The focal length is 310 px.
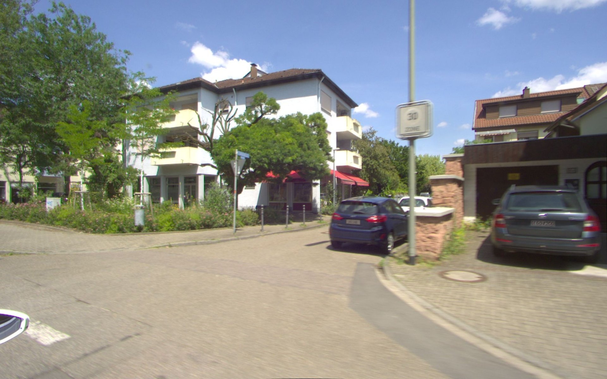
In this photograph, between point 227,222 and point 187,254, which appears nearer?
point 187,254

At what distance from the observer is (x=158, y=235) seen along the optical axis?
445 inches

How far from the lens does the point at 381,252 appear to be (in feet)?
27.7

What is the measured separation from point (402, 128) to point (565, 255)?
3669 mm

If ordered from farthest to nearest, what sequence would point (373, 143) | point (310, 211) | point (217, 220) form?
point (373, 143)
point (310, 211)
point (217, 220)

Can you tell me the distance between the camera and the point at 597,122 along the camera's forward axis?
1163cm

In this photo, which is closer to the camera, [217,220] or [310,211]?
[217,220]

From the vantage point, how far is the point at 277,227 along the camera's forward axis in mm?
14533

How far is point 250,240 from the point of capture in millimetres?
10790

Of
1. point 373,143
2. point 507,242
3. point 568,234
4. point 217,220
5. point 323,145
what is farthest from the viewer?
point 373,143

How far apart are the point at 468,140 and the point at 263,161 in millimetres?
14025

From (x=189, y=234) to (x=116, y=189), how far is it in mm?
14073

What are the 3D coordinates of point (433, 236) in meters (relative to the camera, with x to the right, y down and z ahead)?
(2.77, 0.85, 6.63)

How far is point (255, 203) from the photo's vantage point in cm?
2483

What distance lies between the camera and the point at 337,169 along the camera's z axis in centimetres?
2651

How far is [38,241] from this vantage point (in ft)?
31.8

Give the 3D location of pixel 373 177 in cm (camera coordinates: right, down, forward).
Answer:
(741, -180, 3300)

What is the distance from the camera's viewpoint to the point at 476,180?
423 inches

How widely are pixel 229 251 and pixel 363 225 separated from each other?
367 cm

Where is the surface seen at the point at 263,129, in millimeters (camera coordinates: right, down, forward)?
(-2060, -3251, 15799)

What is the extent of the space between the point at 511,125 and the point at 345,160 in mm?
15615

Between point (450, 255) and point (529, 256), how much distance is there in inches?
62.4

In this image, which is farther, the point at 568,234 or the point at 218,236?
the point at 218,236
